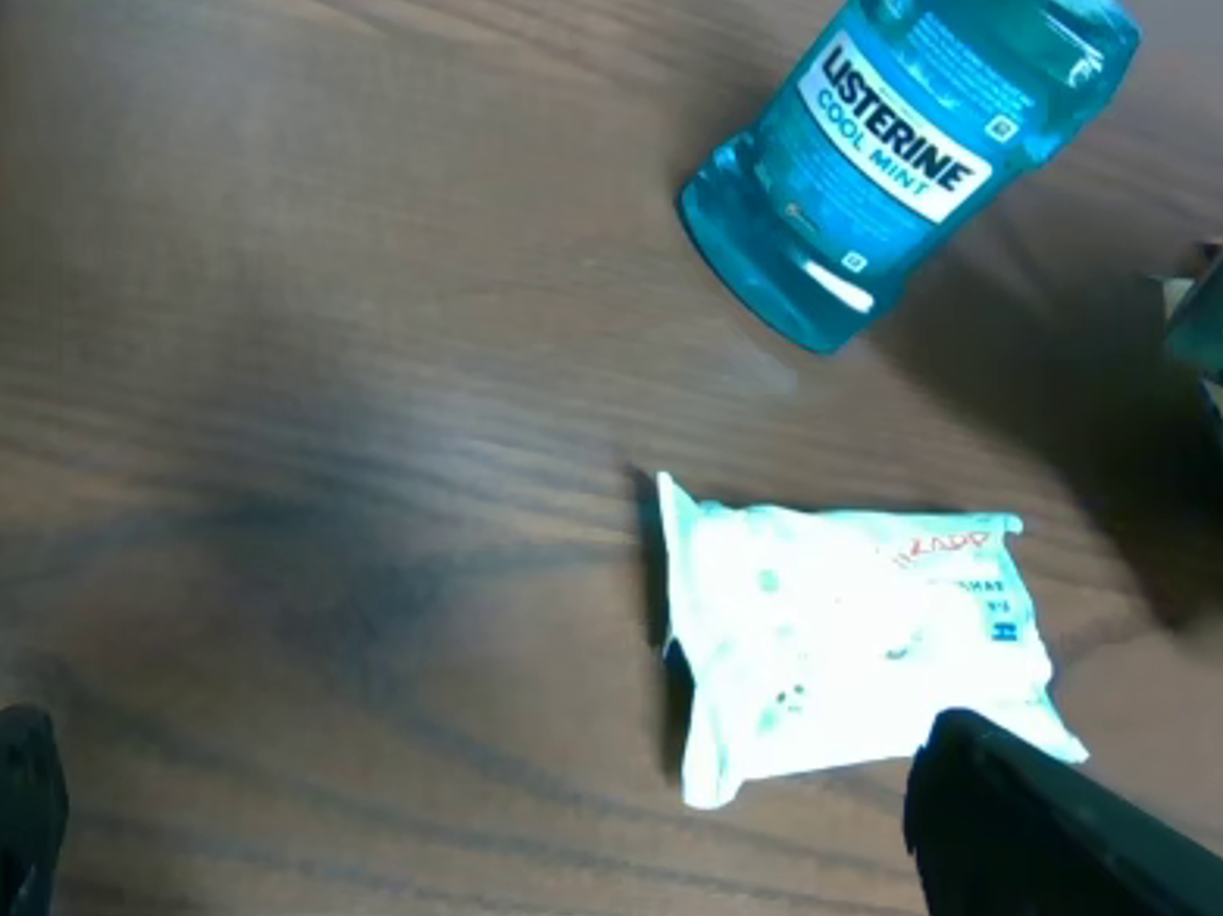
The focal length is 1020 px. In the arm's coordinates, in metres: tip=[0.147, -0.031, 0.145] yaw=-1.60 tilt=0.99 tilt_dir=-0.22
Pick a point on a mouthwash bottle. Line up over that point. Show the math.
Mouthwash bottle: at (914, 114)
Spot straight below the gripper: (272, 885)
Error right in the picture ≈ 0.135 m
Error up in the picture ≈ 0.181 m
Picture right, in the arm's axes = (cos(yaw), sin(yaw)) = (cos(-1.60), sin(-1.60)) = (-0.029, -1.000)
Picture up, in the arm's axes = (-sin(yaw), cos(yaw)) = (1.000, -0.029)
Move = error right × picture right + error up × picture up = 0.135 × (-0.029, -1.000) + 0.181 × (1.000, -0.029) = (0.177, -0.140) m
Goal = tip + move = (0.147, -0.031) + (0.177, -0.140) = (0.324, -0.171) m
Distance to move = √(0.177² + (-0.140)²) = 0.226 m
Lined up before moving (within 0.02 m)? 0.226 ≥ 0.02, so no
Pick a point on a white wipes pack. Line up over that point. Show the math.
White wipes pack: at (849, 642)
Spot straight below the gripper: (272, 885)
Error right in the picture ≈ 0.142 m
Error up in the picture ≈ 0.061 m
Picture right, in the arm's axes = (cos(yaw), sin(yaw)) = (cos(-1.60), sin(-1.60)) = (-0.029, -1.000)
Picture up, in the arm's axes = (-sin(yaw), cos(yaw)) = (1.000, -0.029)
Move = error right × picture right + error up × picture up = 0.142 × (-0.029, -1.000) + 0.061 × (1.000, -0.029) = (0.057, -0.144) m
Goal = tip + move = (0.147, -0.031) + (0.057, -0.144) = (0.204, -0.175) m
Distance to move = √(0.057² + (-0.144)²) = 0.155 m
Lined up before moving (within 0.02 m)? 0.155 ≥ 0.02, so no
